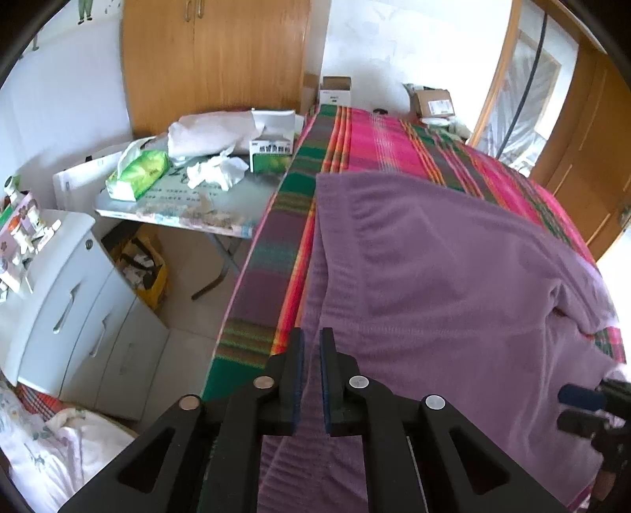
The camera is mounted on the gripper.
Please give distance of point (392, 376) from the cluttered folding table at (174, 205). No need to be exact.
44 centimetres
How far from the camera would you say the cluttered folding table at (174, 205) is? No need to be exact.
39 centimetres
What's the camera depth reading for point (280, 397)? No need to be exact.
7 centimetres
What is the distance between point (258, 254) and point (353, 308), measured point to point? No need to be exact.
8 centimetres
